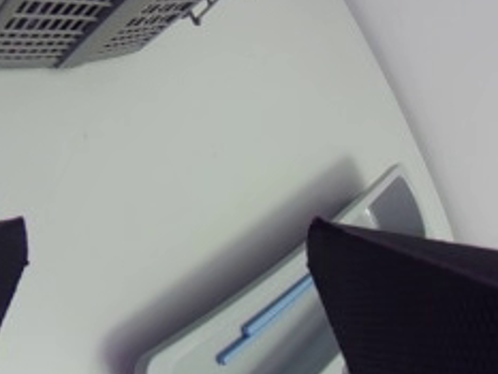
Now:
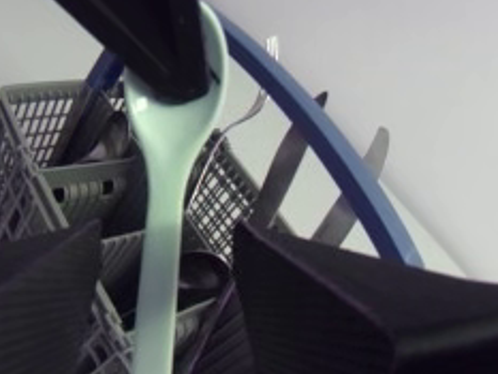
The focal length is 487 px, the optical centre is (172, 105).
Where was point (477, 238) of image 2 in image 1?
[412, 61]
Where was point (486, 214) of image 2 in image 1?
[426, 40]
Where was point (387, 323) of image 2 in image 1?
on the gripper
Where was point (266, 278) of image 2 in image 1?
on the gripper
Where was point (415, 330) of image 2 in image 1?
on the gripper
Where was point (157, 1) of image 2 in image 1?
moved
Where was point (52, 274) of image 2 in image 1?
on the gripper
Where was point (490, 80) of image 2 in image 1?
out of view
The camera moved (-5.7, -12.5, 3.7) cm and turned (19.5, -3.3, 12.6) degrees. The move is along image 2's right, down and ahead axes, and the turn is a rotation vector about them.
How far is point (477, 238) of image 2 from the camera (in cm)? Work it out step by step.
In image 1: (412, 61)
Lens distortion: too large to triangulate
Estimated depth ≈ 61.2 cm
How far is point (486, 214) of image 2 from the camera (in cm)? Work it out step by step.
In image 1: (426, 40)
Lens distortion: too large to triangulate
Estimated depth ≈ 60.2 cm
